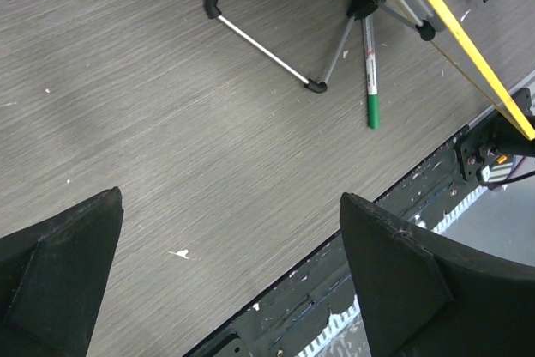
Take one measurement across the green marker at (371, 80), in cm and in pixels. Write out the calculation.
Physical size ≈ 13.1 cm
Endpoints: (367, 16), (374, 129)
Size in pixels = √((374 − 367)² + (129 − 16)²) = 113 px
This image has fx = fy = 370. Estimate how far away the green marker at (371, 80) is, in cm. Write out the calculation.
Distance from the camera = focal length × physical size / size in pixels = 370 × 13.1 / 113 = 42.9 cm
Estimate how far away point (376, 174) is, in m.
0.476
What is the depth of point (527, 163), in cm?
62.2
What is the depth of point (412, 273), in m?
0.087
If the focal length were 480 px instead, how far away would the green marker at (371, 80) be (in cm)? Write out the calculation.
Distance from the camera = focal length × physical size / size in pixels = 480 × 13.1 / 113 = 55.6 cm
